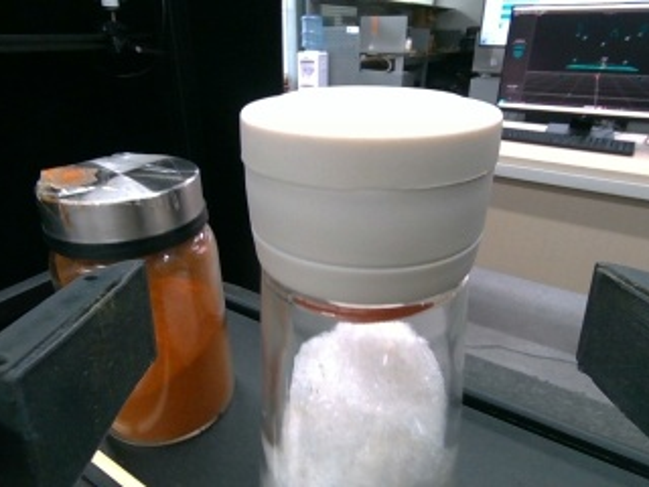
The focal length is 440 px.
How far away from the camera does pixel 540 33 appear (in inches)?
65.95

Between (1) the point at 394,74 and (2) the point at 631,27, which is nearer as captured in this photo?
(2) the point at 631,27

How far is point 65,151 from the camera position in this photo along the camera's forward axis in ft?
4.129

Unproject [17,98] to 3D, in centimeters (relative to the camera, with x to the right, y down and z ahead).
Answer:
(-78.4, -37.0, 111.6)

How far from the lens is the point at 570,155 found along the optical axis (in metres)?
1.436

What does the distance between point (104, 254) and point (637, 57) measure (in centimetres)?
193.8

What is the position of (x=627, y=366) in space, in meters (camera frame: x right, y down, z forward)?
(0.055, 0.022, 0.080)

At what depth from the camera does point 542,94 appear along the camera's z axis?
5.633 ft

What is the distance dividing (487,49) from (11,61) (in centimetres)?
438.3

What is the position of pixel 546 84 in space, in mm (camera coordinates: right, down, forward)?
(863, -619, 1704)

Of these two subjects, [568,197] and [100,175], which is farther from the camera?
[568,197]

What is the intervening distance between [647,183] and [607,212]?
130mm

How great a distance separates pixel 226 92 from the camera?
1074 mm

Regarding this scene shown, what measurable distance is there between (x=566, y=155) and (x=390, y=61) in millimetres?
4187

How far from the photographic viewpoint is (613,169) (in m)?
1.302

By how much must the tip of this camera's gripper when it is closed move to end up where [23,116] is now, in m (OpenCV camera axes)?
(-0.793, -0.337, 1.027)

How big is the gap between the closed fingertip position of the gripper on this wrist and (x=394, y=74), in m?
5.452

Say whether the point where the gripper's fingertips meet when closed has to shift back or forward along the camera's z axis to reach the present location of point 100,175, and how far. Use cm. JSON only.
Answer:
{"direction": "forward", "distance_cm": 5.3}

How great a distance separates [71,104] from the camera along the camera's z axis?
123.8 cm

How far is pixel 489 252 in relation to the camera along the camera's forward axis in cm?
158.6

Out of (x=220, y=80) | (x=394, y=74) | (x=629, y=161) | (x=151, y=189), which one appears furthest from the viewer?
(x=394, y=74)

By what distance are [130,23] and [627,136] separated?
66.82 inches

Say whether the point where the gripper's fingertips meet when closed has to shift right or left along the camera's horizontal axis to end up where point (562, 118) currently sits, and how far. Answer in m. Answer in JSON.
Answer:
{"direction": "right", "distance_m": 0.920}

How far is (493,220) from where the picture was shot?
152.7 centimetres

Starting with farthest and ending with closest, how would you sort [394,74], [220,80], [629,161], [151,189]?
[394,74], [629,161], [220,80], [151,189]

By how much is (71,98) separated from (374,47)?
15.123 feet

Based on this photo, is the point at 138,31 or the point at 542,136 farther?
the point at 542,136
